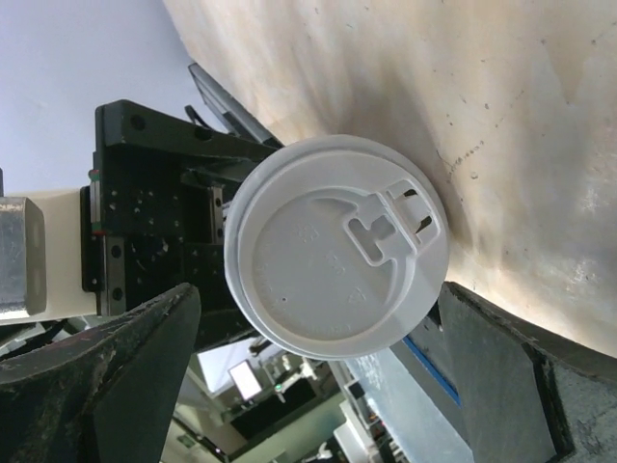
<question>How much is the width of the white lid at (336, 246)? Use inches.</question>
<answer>3 inches</answer>
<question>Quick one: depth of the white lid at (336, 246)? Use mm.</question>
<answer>160 millimetres</answer>
